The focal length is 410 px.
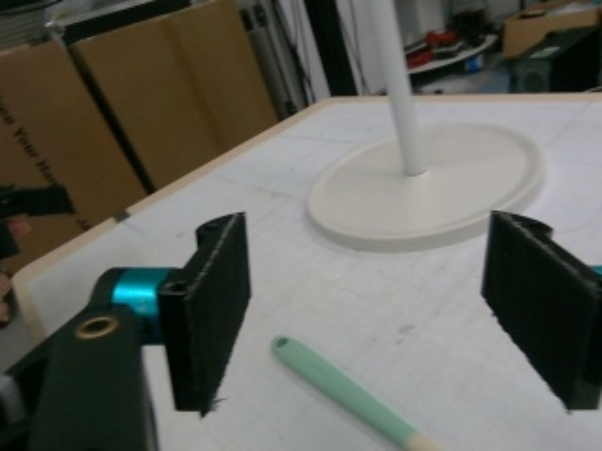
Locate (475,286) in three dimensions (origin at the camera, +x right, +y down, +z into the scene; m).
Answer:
(0.106, 0.037, 0.242)

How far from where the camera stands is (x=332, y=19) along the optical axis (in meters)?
1.439

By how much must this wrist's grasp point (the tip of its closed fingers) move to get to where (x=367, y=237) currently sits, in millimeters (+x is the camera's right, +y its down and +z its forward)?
(34, 3, 192)

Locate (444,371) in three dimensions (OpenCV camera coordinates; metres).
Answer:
(0.073, 0.073, 0.201)

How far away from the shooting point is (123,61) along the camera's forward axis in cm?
178.9

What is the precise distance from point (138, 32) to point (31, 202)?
1742 millimetres

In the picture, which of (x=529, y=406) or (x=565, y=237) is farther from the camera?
(x=565, y=237)

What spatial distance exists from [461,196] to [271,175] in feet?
0.824

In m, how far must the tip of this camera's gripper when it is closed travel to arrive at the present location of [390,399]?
0.123

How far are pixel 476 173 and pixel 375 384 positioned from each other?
0.202m

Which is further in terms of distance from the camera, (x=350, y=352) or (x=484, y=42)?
(x=484, y=42)

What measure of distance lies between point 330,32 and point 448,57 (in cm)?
160.5

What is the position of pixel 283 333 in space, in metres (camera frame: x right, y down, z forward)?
(-0.011, 0.070, 0.264)

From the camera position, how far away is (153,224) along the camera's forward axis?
491mm

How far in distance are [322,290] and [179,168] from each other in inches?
73.99

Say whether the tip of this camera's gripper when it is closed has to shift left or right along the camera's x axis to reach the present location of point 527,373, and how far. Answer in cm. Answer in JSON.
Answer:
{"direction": "right", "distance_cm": 9.1}

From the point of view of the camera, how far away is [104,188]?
187.7 cm

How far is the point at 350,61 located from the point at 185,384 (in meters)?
1.603

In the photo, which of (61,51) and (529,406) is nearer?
(529,406)

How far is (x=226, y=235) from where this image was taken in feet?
0.307

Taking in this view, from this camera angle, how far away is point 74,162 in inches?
70.13

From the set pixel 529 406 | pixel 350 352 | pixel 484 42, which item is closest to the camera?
pixel 529 406

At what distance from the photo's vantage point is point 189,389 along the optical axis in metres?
0.076

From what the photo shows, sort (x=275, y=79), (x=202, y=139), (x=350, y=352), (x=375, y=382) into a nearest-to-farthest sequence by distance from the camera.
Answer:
(x=375, y=382), (x=350, y=352), (x=202, y=139), (x=275, y=79)

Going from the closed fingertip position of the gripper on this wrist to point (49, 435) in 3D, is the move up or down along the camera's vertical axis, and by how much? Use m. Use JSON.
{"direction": "down", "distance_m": 0.018}

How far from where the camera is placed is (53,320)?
0.379 metres

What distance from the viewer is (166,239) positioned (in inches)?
17.53
